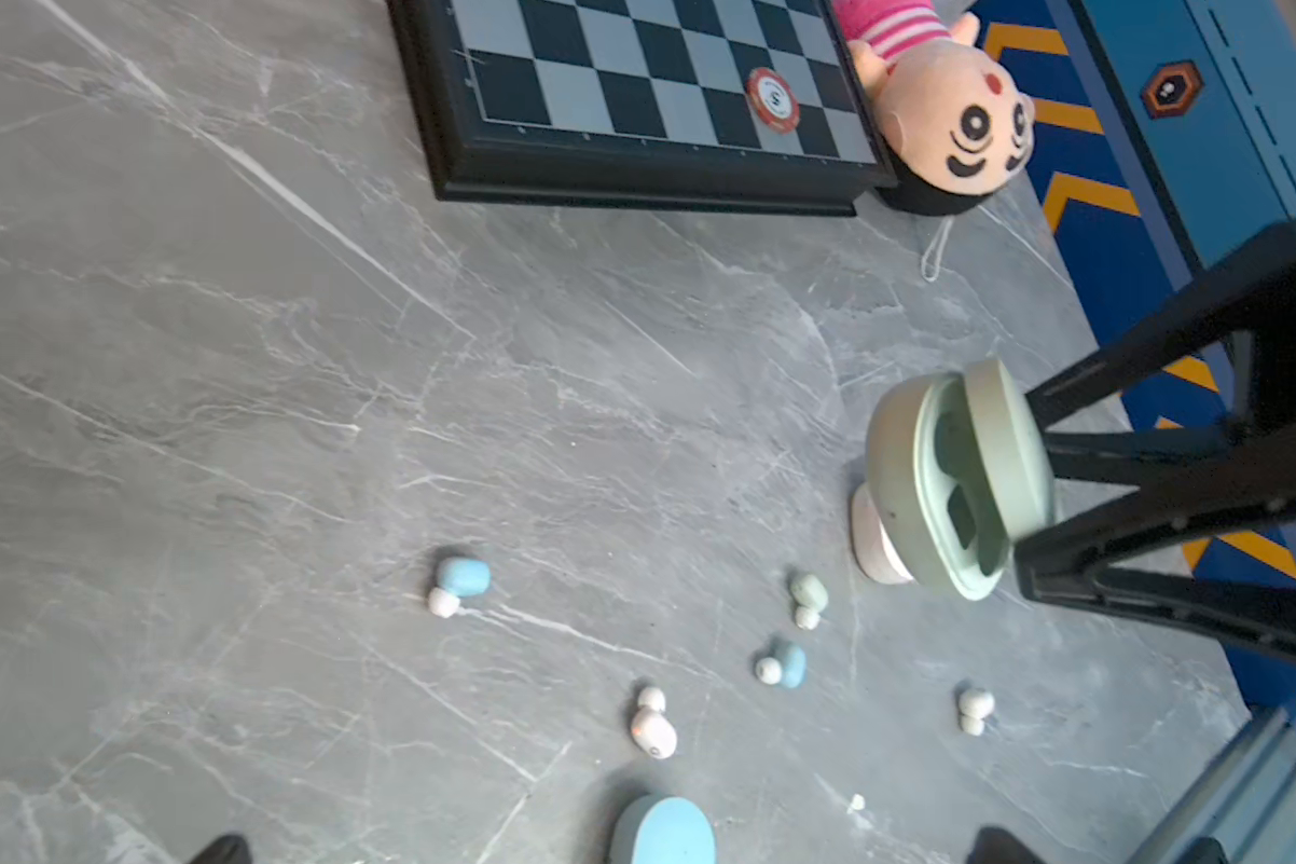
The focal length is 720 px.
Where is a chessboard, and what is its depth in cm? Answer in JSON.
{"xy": [621, 60], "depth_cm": 38.4}
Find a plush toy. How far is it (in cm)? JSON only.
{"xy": [952, 110], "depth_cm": 47.9}
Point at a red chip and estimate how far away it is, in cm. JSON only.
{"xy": [772, 97], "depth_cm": 44.1}
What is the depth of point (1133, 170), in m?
0.68
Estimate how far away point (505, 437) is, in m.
0.33
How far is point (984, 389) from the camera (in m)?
0.17
